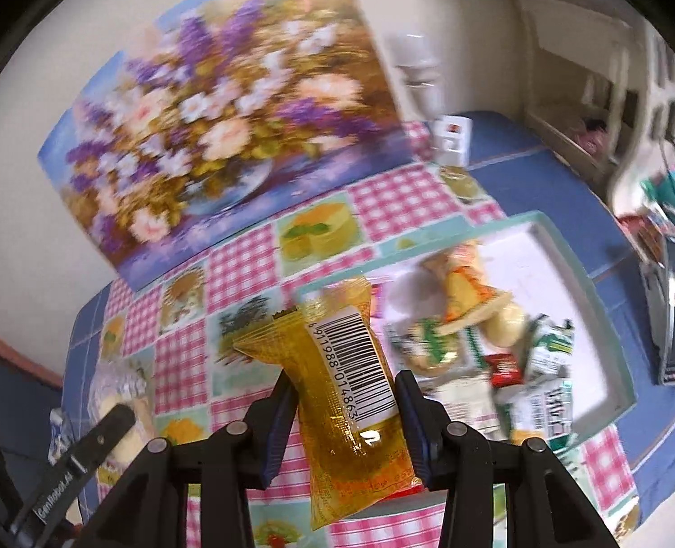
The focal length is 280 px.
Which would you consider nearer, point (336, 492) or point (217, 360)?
point (336, 492)

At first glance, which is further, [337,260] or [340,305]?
[337,260]

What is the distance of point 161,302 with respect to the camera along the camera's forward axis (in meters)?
0.42

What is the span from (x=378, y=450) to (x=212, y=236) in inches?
16.91

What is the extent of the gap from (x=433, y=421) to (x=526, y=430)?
5.73 inches

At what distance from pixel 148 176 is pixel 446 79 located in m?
0.54

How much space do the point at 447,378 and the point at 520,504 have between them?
17.3cm

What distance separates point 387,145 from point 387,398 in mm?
368

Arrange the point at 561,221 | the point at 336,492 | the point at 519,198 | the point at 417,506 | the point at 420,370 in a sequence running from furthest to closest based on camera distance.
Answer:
the point at 519,198 > the point at 561,221 > the point at 420,370 > the point at 417,506 > the point at 336,492

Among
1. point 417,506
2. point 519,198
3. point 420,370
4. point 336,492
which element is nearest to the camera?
point 336,492

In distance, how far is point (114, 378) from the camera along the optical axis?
0.15 metres

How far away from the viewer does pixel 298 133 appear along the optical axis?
13.78 inches

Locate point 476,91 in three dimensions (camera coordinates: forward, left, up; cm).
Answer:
(40.4, -26.6, 36.8)

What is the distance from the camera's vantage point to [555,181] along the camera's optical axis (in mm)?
293

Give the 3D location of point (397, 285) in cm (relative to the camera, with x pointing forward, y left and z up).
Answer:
(28.5, -6.3, -1.1)

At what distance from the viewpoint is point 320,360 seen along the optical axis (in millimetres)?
105

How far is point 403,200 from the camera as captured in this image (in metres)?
0.35

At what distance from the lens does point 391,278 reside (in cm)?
29.1

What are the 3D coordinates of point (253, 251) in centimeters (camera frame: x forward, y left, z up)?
(39.3, 12.3, 3.4)

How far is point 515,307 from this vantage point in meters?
0.20

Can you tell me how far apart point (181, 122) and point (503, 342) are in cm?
47.6

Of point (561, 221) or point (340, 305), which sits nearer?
point (340, 305)

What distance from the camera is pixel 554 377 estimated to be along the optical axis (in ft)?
0.49
